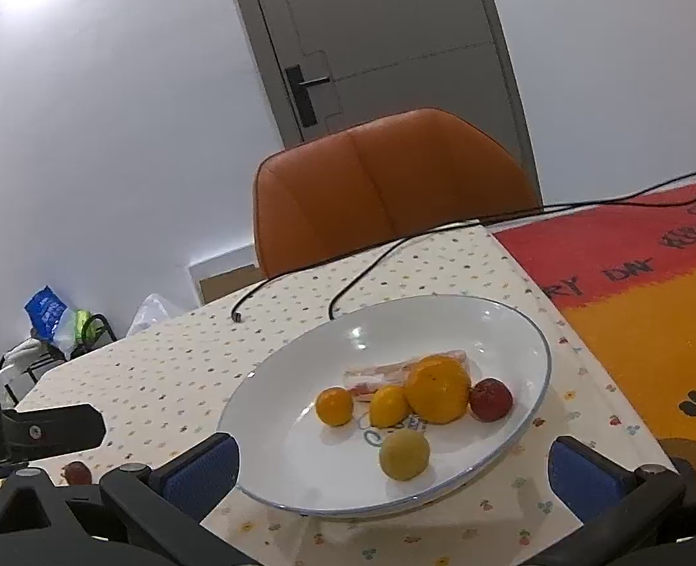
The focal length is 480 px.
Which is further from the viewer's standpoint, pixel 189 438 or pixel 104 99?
pixel 104 99

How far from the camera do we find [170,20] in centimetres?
155.8

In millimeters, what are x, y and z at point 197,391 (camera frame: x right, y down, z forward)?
(-142, 99, 431)

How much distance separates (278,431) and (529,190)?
635mm

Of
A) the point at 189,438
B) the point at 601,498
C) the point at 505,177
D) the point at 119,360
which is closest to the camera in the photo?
the point at 601,498

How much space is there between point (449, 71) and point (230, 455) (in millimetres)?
1771

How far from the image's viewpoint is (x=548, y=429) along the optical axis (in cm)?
24.0

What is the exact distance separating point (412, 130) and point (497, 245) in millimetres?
374

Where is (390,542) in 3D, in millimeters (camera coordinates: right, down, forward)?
(19, 127, 214)

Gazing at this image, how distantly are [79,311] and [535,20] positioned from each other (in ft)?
6.78

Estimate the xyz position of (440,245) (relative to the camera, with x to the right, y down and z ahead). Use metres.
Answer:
(0.110, -0.045, 0.575)

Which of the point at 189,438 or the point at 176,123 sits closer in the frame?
the point at 189,438

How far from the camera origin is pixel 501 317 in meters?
0.31

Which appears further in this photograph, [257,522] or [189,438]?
[189,438]

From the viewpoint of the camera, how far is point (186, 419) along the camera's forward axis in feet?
1.28

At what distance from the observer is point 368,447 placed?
28.2cm

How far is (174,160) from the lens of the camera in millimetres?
1750

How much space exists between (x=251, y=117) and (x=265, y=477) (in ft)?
5.41

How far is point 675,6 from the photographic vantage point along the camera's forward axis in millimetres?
638

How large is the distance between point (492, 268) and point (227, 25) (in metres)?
1.57

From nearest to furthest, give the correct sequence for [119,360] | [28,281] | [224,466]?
[224,466] < [119,360] < [28,281]

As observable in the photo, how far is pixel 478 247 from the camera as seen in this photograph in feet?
1.76

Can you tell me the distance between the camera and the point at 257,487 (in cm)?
24.2
